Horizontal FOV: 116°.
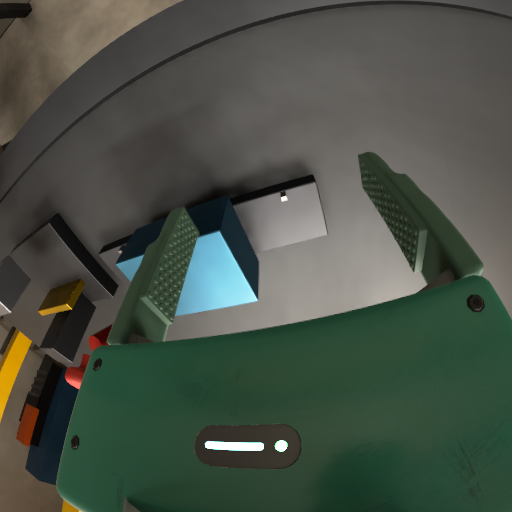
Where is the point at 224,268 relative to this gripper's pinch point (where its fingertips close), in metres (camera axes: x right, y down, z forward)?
(-0.042, 0.048, 0.121)

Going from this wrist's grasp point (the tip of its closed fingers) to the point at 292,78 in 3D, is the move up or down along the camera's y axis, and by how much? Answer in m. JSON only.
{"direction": "up", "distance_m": 0.146}

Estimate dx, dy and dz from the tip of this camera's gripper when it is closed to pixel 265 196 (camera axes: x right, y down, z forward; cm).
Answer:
(0.2, -3.3, 14.2)

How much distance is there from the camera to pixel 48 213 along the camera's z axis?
0.32 metres

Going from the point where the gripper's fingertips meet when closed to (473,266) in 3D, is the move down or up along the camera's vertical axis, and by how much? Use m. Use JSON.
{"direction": "down", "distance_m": 0.038}

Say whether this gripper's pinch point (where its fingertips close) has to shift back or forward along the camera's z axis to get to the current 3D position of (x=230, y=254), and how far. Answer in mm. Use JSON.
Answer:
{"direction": "forward", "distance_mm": 108}

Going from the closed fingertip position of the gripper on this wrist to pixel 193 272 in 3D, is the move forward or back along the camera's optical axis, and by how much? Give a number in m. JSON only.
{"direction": "forward", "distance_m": 0.126}

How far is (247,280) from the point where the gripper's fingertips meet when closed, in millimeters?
149

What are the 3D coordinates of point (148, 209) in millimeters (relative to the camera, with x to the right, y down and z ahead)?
(-147, -64, 321)

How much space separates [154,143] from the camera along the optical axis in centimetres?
26.0

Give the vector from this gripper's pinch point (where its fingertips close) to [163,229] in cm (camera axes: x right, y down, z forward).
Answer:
(-6.1, 2.0, -0.8)

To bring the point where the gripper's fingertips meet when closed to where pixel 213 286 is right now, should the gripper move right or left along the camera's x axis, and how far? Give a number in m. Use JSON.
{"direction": "left", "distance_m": 0.057}

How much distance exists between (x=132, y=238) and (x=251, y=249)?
0.508 feet

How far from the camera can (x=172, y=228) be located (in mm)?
131

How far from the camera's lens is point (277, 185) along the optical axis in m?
0.29

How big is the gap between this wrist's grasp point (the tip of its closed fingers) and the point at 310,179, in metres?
0.15

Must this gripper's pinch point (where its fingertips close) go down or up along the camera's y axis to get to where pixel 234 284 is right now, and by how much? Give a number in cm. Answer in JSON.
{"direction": "down", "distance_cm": 6.7}

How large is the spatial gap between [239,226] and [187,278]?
86 millimetres

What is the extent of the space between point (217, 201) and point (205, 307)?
13.2 centimetres

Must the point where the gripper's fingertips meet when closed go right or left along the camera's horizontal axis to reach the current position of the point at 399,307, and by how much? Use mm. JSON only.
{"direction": "right", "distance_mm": 19}
